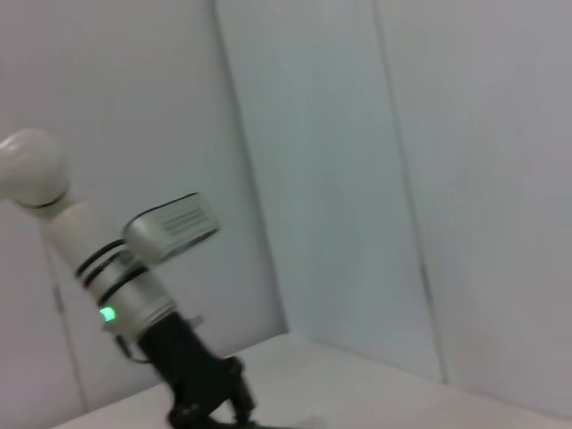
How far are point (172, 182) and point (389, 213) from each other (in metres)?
0.404

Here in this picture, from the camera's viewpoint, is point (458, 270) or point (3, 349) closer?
point (458, 270)

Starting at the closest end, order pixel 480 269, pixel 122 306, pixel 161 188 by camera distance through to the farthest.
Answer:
pixel 122 306
pixel 480 269
pixel 161 188

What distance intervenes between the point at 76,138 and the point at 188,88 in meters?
0.209

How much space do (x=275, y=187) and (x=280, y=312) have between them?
0.845 ft

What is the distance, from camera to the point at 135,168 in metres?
0.904

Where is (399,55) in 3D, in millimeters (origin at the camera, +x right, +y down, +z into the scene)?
(123, -183, 622)

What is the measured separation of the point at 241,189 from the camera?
1.005 m

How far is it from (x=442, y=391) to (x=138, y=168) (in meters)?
0.582

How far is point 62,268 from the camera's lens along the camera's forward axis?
0.843m

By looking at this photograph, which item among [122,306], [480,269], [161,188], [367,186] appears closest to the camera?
[122,306]

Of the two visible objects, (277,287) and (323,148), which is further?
(277,287)

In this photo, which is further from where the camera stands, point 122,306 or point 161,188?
point 161,188

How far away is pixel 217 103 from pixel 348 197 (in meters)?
0.343

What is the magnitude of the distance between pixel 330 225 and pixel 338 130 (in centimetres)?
15.8

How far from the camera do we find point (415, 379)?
2.449ft

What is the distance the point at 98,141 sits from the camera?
875 millimetres

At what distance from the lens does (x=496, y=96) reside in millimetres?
525

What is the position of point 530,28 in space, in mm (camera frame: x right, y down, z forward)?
(209, -165, 479)

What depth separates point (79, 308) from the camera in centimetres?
85.7

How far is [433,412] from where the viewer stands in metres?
0.654

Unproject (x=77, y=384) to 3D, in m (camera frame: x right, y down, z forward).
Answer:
(-0.334, 0.263, 0.851)

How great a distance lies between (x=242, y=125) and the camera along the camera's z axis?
0.989m
